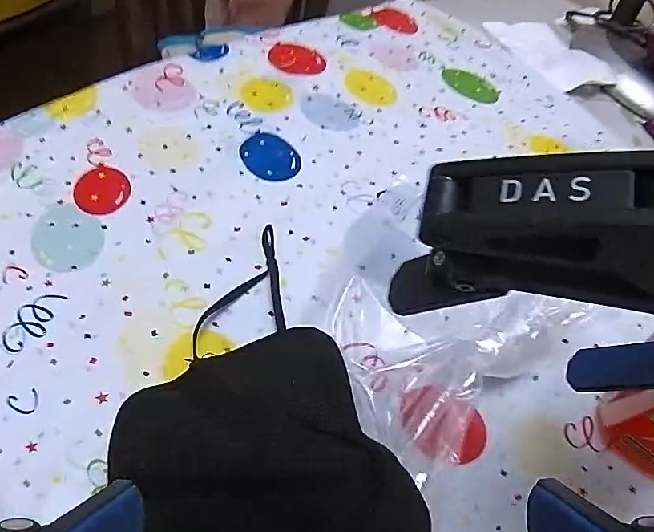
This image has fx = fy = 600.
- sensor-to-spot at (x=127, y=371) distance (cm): 27.0
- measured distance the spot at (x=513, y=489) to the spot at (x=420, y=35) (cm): 40.1
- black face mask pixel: (x=254, y=489)
